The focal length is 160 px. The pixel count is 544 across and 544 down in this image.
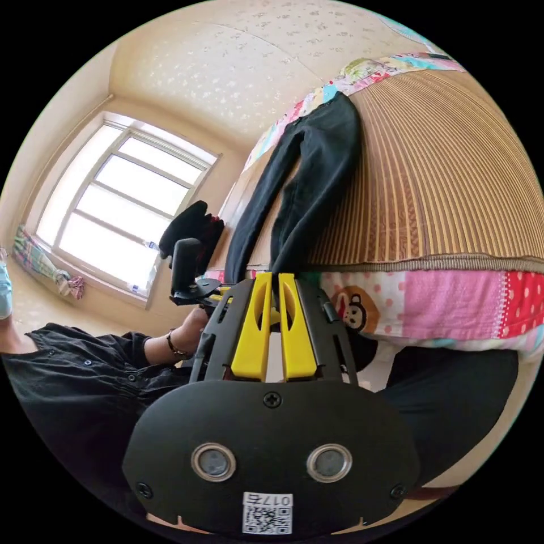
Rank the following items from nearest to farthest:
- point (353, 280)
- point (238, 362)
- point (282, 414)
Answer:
1. point (282, 414)
2. point (238, 362)
3. point (353, 280)

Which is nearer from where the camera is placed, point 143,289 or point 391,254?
point 391,254

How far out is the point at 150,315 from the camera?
1349mm

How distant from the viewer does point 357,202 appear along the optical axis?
0.701 ft

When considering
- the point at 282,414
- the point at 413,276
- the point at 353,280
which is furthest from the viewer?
the point at 353,280

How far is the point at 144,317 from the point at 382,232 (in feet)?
6.31

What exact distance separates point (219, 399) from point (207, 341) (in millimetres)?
31

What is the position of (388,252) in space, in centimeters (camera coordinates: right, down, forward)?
(13.4, -2.9, 15.1)

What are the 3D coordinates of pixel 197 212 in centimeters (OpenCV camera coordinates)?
(-40.3, -35.6, 76.5)

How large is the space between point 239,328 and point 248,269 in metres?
0.32

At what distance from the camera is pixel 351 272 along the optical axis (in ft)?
0.62

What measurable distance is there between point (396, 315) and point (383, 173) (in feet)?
0.71

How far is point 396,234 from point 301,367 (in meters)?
0.18

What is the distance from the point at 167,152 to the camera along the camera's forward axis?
1.37 meters

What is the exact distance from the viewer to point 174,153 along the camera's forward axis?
4.634ft

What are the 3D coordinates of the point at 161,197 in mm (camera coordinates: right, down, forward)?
(-1285, -931, 1440)

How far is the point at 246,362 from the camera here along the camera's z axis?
6.1cm

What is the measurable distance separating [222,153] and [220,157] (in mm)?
80

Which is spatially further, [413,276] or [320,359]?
[413,276]

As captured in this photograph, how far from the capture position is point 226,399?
4.4 cm

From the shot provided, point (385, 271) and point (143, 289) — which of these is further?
point (143, 289)

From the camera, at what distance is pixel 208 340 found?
70mm

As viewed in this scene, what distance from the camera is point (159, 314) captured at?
4.615 feet
